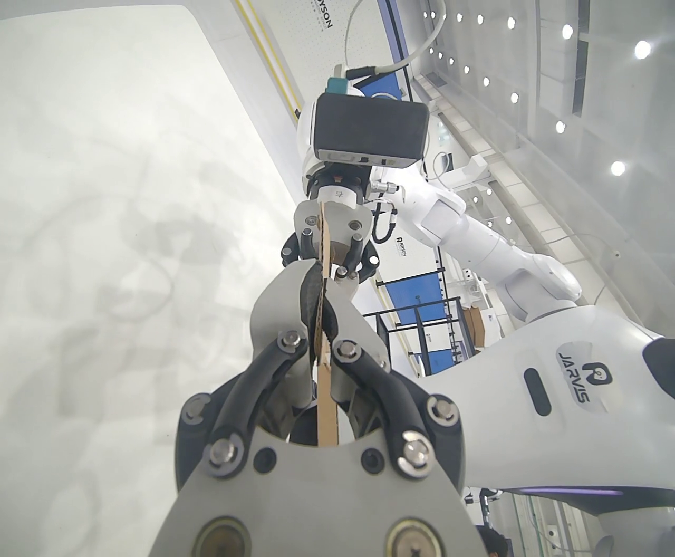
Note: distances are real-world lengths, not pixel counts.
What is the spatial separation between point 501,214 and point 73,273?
21.199ft

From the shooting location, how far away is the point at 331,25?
2164mm

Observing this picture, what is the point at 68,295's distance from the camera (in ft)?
0.65

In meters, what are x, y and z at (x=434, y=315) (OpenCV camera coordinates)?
(1.542, 0.449, 3.443)

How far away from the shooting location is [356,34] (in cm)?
221.3

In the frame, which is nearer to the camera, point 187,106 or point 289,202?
point 187,106

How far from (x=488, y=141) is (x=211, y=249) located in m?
6.89

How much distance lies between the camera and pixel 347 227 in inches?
8.92

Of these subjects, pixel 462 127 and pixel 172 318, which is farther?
pixel 462 127

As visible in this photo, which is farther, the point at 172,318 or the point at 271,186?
the point at 271,186

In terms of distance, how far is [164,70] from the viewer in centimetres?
33.9

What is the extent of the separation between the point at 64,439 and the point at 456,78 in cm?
799.3

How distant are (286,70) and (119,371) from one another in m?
3.19

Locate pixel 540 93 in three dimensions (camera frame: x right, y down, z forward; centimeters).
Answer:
(353.4, -306.4, 373.5)

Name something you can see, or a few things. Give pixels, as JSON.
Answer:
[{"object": "cardboard", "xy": [322, 337]}]

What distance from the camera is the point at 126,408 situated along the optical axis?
22.0 cm

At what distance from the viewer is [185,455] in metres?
0.06

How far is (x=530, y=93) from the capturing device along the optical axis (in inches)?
155.10
